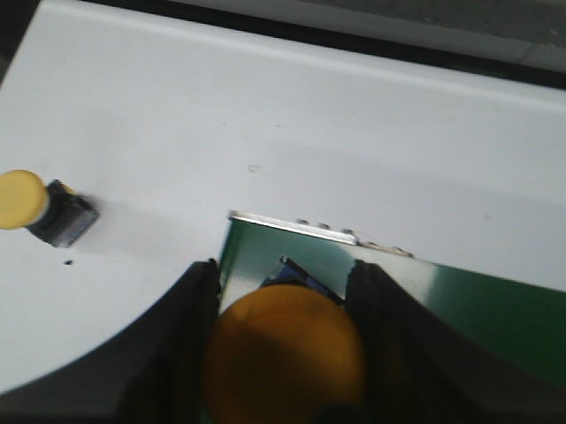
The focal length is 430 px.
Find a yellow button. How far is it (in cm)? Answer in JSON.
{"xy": [22, 189], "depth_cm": 26.4}
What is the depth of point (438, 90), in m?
0.349
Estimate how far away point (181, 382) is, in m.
0.088
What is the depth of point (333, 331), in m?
0.098
